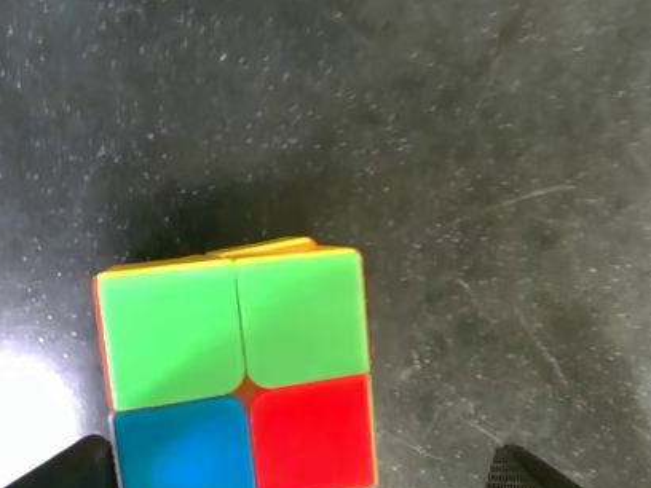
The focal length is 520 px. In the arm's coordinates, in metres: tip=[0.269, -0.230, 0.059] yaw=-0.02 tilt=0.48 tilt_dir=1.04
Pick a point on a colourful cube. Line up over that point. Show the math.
Colourful cube: pixel (233, 381)
Spot straight below the gripper: (303, 450)
Gap right in the picture ≈ -0.013 m
Gap up in the picture ≈ 0.015 m
Picture right, in the arm's axes = (cos(yaw), sin(yaw)) = (cos(-0.02), sin(-0.02)) = (1.000, -0.020)
Picture up, in the arm's axes = (-sin(yaw), cos(yaw)) = (0.020, 1.000)
Move = gap right × picture right + gap up × picture up = -0.013 × (1.000, -0.020) + 0.015 × (0.020, 1.000) = (-0.013, 0.015) m
New position = tip + move = (0.269, -0.230) + (-0.013, 0.015) = (0.256, -0.215) m
Length of the move = √((-0.013)² + 0.015²) = 0.01985 m
Lined up before the move (within 0.02 m)? 0.01985 < 0.02, so yes
